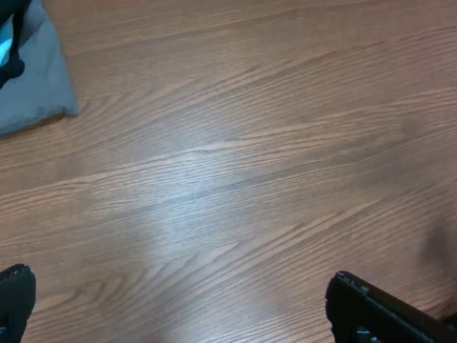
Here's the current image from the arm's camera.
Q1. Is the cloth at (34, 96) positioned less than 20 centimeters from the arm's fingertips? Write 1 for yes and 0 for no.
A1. 0

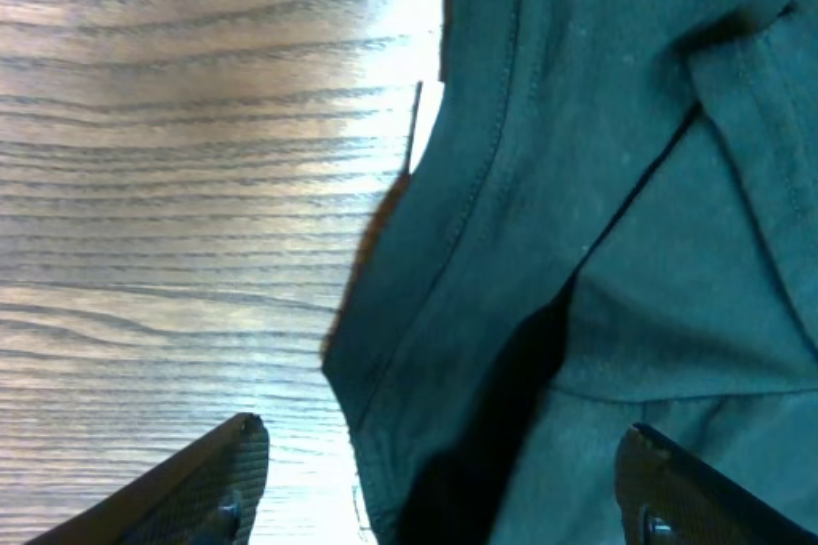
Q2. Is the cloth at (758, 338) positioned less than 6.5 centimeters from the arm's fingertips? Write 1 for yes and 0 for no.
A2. 0

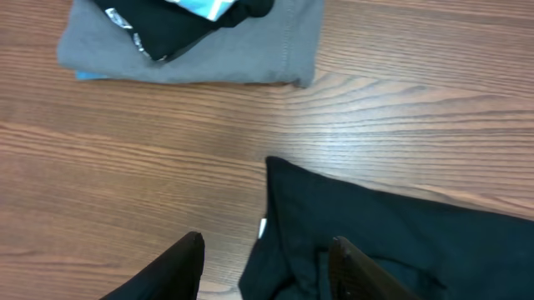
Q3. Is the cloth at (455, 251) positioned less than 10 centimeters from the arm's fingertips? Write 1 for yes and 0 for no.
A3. 0

